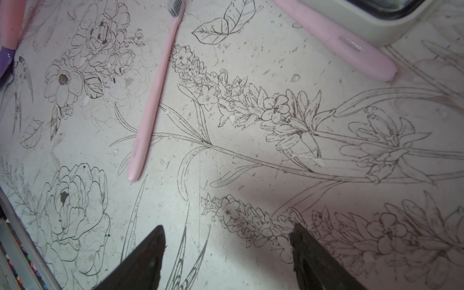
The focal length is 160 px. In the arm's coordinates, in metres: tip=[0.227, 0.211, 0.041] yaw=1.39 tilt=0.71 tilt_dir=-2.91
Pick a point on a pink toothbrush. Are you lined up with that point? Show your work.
Pink toothbrush: pixel (356, 51)
Where the gripper would land if lowered straight down: (243, 220)
Gap right in the image: about 0.085 m
Gap up in the image: about 0.113 m
Image right, in the arm's axes = (cos(yaw), sin(yaw)) = (cos(1.39), sin(1.39)) = (0.180, 0.984)
Image up, in the arm's axes = (-sin(yaw), cos(yaw)) = (-0.984, 0.180)
Move = gap right * image right + gap up * image up = 0.085 * (0.180, 0.984) + 0.113 * (-0.984, 0.180) = (-0.096, 0.104) m
Goal = tip + move = (0.227, 0.211) + (-0.096, 0.104) = (0.131, 0.315) m
Distance to move = sqrt((-0.096)^2 + 0.104^2) = 0.142 m
Lined up (within 0.02 m)? 0.142 >= 0.02, so no
